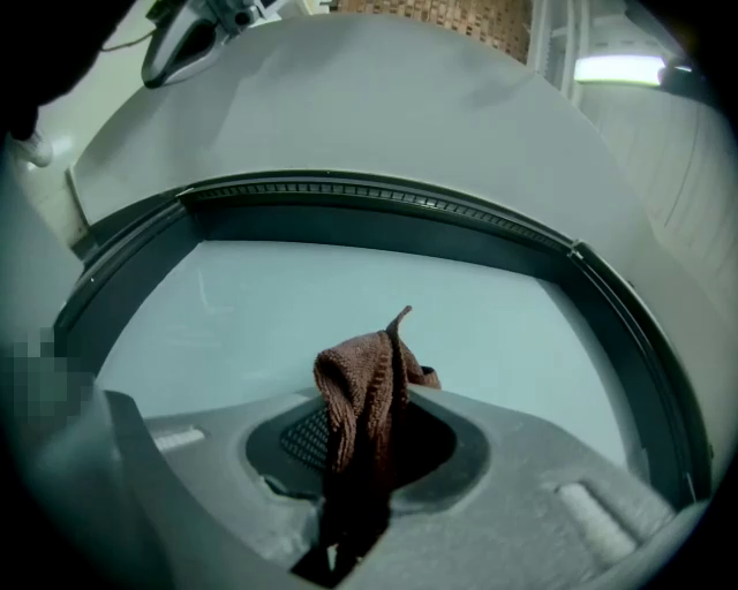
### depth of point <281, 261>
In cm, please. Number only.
21.0

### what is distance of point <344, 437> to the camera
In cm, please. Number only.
6.3

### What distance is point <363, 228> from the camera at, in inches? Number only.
9.2

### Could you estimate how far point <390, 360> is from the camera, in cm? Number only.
9.3

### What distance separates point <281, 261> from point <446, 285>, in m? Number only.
0.217

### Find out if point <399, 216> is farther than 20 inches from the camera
No

